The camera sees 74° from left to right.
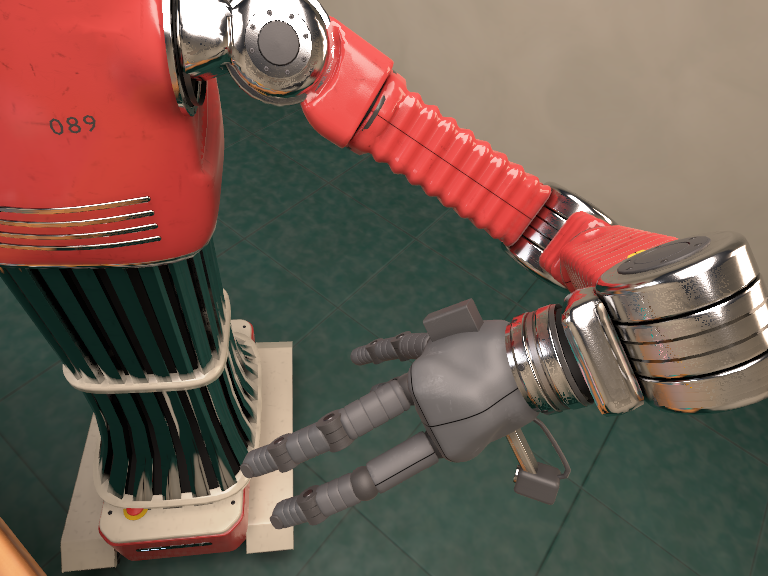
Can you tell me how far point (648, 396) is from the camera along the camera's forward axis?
0.842 ft

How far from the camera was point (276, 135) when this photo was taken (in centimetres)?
223.6

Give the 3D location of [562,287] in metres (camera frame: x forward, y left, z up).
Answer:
(0.545, -0.192, 0.001)

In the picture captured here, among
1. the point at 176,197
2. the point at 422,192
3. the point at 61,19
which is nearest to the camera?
the point at 61,19

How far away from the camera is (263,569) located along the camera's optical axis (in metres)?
1.191

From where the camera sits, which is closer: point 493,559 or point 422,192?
point 493,559

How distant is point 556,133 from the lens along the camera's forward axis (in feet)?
6.159

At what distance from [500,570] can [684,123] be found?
142.3 centimetres

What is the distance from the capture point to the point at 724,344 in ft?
0.732

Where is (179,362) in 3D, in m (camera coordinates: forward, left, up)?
(0.804, 0.325, -0.118)

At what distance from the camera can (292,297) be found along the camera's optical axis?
5.560 feet

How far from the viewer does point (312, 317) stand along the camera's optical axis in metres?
1.654

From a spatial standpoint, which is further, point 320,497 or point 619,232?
point 619,232

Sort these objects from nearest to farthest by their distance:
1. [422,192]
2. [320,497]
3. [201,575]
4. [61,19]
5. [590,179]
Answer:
[320,497] < [61,19] < [201,575] < [590,179] < [422,192]

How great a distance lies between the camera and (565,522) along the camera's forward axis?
1.345 m

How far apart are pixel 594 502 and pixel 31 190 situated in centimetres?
145.4

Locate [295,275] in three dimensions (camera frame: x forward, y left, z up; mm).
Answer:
(1755, 307, 43)

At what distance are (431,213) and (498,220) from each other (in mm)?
1530

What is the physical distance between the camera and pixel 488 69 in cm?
190.1

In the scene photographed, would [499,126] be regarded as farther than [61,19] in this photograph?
Yes

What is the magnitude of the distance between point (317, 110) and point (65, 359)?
0.594 metres

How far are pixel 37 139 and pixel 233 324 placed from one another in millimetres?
897

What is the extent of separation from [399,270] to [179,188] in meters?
1.318
